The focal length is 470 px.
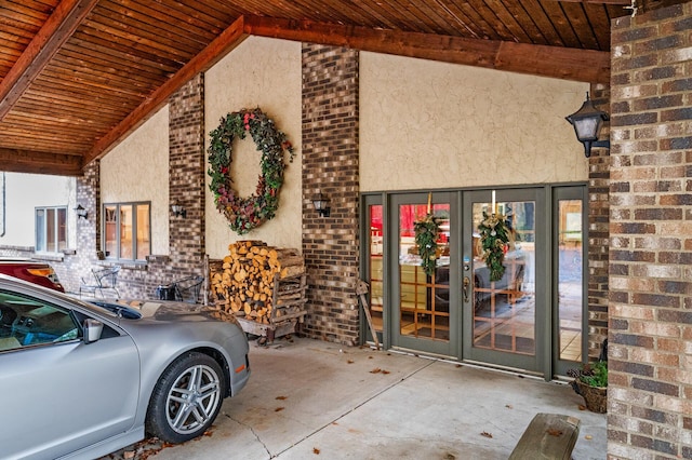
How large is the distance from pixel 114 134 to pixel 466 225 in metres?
8.22

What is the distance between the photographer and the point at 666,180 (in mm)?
2475

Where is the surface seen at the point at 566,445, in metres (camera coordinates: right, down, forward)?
(1.36, 1.33, 2.93)

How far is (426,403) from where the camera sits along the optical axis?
4695 millimetres

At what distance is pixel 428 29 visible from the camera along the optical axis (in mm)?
5641

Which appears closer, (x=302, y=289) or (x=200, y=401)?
(x=200, y=401)

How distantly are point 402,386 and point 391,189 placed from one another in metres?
2.63

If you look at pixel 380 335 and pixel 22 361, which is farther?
pixel 380 335

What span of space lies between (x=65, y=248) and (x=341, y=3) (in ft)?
31.8

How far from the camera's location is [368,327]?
6867 millimetres

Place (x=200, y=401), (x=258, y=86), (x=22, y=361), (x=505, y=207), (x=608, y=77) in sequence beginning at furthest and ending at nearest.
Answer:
1. (x=258, y=86)
2. (x=505, y=207)
3. (x=608, y=77)
4. (x=200, y=401)
5. (x=22, y=361)

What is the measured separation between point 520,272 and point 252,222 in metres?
4.34

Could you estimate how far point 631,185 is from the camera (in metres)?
2.57

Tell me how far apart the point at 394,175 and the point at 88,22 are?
521 cm

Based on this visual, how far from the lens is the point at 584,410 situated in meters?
4.50

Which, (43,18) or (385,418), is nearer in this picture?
(385,418)

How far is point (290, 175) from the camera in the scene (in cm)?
757

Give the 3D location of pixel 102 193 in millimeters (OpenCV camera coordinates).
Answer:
(-5630, -836, 10945)

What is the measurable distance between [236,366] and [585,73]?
4.38m

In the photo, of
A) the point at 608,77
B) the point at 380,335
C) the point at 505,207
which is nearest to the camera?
the point at 608,77

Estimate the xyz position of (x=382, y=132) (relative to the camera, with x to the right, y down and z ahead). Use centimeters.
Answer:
(50, -136, 657)

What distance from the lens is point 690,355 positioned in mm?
2389

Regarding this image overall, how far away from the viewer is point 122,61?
8344mm
